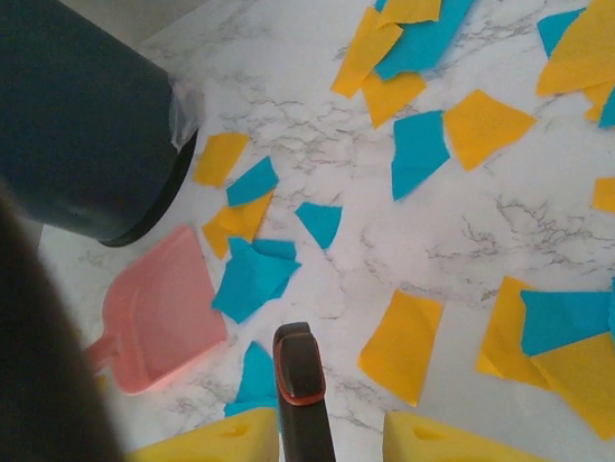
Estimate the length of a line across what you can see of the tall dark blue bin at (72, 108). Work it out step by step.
Real size ≈ 18.4 cm
Edge pixels: (10, 188), (110, 35)
Size in the image = √((110 − 10)² + (188 − 35)²) = 183 px
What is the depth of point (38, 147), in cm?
38.9
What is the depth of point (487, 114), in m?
0.301
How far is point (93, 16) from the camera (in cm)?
60.2
